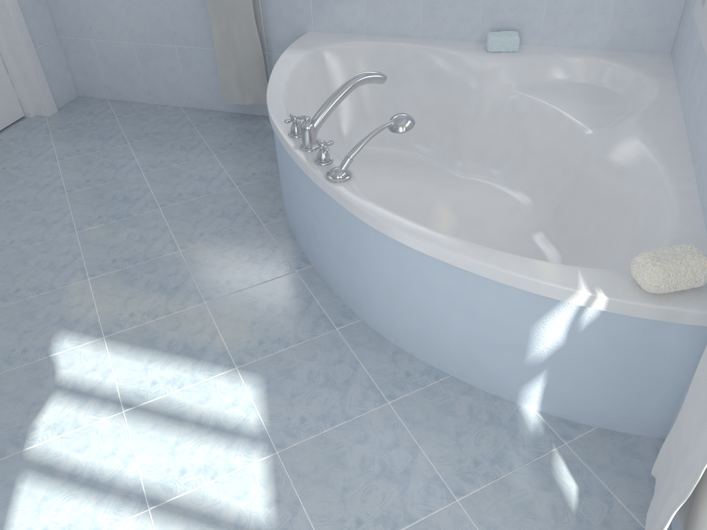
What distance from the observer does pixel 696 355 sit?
138cm

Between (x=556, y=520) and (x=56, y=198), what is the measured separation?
90.7 inches

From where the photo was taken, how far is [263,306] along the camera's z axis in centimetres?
204

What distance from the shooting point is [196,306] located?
205 centimetres

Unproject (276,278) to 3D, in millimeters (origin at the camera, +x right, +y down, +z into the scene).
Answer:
(-270, 47, 2149)

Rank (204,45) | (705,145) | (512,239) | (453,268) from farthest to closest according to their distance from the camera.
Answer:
1. (204,45)
2. (512,239)
3. (705,145)
4. (453,268)

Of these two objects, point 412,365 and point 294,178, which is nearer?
point 412,365

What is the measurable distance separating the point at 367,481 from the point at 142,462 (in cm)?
59

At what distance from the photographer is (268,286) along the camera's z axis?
2117 mm

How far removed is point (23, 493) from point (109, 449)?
0.22 metres

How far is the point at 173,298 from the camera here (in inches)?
82.2

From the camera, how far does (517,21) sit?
8.28 feet

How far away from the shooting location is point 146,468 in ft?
5.16

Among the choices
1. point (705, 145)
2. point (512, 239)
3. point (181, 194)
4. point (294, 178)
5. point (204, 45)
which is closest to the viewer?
point (705, 145)

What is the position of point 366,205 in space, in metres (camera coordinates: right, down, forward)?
(0.04, -0.16, 1.67)

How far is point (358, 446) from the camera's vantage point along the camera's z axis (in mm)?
1594

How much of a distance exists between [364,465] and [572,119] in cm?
145

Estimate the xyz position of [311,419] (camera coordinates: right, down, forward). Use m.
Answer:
(-0.12, 0.42, 1.67)

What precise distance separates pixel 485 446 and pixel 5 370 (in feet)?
4.71

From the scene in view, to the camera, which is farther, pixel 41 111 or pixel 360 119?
pixel 41 111

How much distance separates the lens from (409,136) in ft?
8.98

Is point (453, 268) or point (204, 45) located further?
point (204, 45)

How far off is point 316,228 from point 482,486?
94cm
